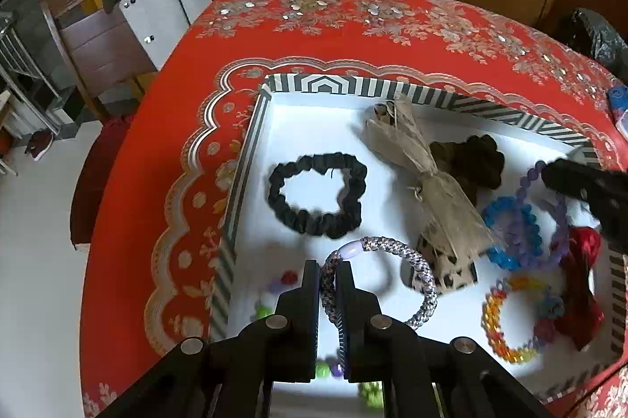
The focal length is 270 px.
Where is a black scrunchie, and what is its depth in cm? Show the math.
Pixel: (329, 224)
Edge pixels: (270, 186), (358, 198)
Span in pixels = sqrt((358 - 270)**2 + (198 - 186)**2) = 89 px
Real span ~ 5.8 cm
Depth = focal length * real span / span in pixels = 270 * 5.8 / 89 = 17.6 cm
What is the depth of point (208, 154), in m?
0.202
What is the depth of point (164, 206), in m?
0.184
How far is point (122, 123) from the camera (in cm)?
62.1
